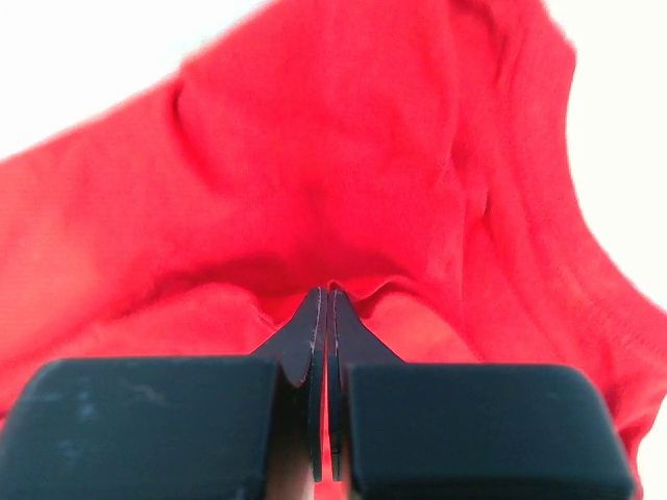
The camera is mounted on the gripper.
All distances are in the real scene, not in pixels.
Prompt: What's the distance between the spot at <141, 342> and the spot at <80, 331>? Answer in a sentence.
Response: A straight line from the spot at <141, 342> to the spot at <80, 331> would be 1.8 inches long.

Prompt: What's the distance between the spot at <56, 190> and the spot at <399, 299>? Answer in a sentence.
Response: A straight line from the spot at <56, 190> to the spot at <399, 299> would be 6.8 inches long.

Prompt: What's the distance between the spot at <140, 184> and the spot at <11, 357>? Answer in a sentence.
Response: A straight line from the spot at <140, 184> to the spot at <11, 357> would be 5.9 inches long.

